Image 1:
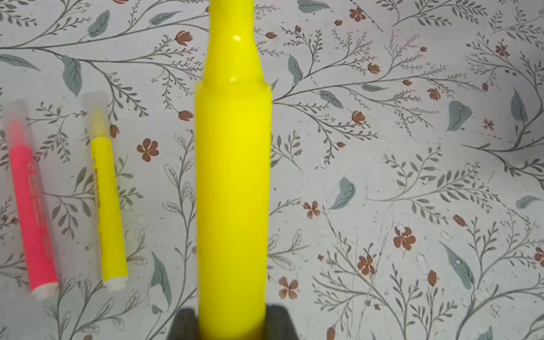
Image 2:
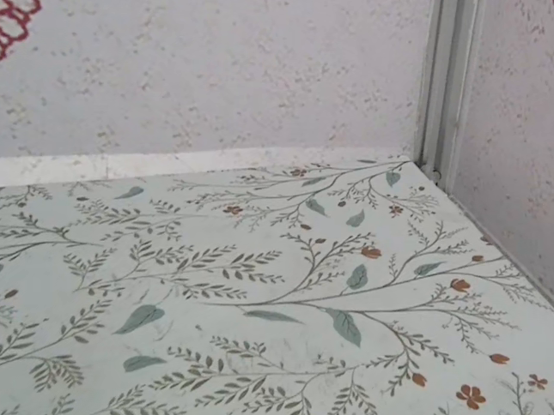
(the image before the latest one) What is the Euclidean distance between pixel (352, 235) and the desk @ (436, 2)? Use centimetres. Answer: ~25.7 cm
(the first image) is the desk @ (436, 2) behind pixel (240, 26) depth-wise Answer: yes
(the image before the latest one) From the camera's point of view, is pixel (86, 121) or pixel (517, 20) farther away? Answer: pixel (517, 20)
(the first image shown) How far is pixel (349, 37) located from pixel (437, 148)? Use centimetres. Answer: ~12.0 cm
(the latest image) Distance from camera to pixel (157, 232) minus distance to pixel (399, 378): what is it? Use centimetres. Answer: ~14.0 cm
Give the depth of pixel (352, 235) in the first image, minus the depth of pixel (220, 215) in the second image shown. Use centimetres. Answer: -20.0 cm
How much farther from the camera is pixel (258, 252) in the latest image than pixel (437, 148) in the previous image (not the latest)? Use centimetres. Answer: 11.2 cm
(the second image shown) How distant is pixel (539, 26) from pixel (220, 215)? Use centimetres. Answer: ~31.3 cm
